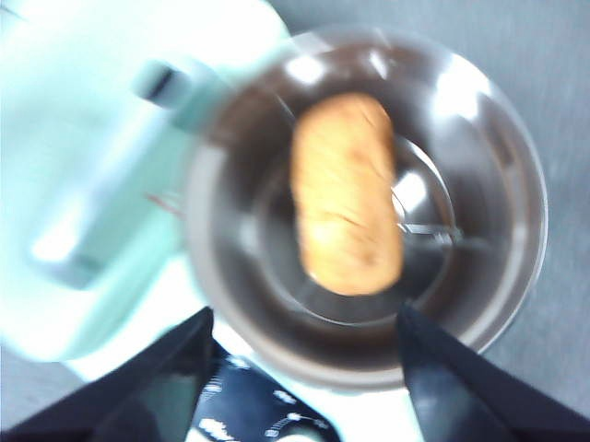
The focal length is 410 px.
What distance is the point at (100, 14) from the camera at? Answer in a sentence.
Measured from the camera, the point at (100, 14) is 261 millimetres away.
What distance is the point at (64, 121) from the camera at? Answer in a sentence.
Measured from the camera, the point at (64, 121) is 254 millimetres away.
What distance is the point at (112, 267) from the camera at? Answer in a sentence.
Measured from the camera, the point at (112, 267) is 238 millimetres away.
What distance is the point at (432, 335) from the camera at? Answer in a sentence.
Measured from the camera, the point at (432, 335) is 99 millimetres away.
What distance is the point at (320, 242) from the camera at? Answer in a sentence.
Measured from the camera, the point at (320, 242) is 186 millimetres away.
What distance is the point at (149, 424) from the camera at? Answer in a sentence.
Measured from the camera, the point at (149, 424) is 83 millimetres away.
